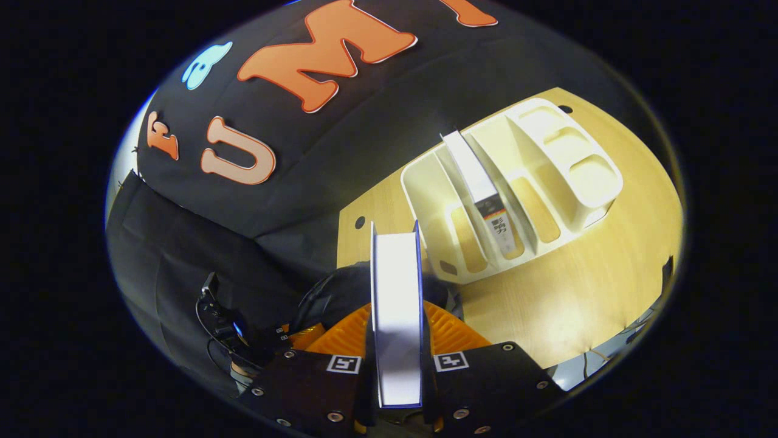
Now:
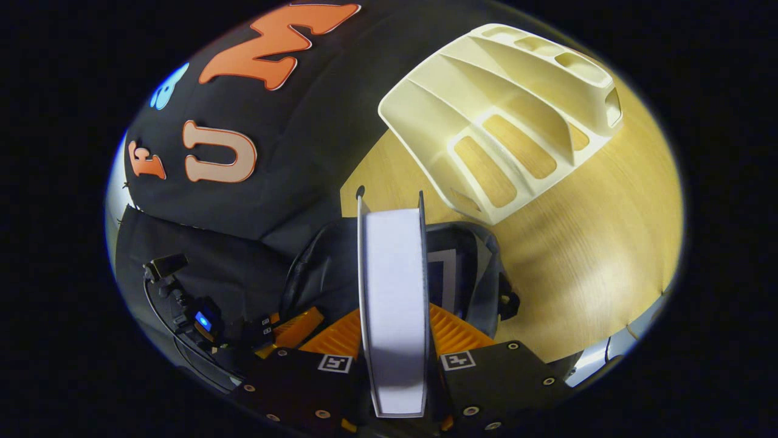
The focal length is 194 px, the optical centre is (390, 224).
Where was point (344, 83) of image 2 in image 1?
[374, 123]
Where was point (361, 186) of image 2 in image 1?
[361, 216]
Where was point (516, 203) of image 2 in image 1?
[484, 272]
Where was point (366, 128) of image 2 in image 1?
[380, 163]
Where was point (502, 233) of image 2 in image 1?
[468, 291]
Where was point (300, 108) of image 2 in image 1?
[327, 136]
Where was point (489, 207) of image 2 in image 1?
[464, 270]
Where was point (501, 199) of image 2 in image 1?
[474, 267]
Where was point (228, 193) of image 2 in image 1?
[236, 191]
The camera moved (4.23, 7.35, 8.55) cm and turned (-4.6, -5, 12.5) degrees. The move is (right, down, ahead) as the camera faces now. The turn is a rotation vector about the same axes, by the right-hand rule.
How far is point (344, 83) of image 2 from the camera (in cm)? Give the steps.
In image 1: (374, 123)
Lens distortion: too large to triangulate
Estimated depth ≈ 36.9 cm
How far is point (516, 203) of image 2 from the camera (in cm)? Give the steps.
In image 1: (484, 272)
Lens distortion: too large to triangulate
Estimated depth ≈ 25.6 cm
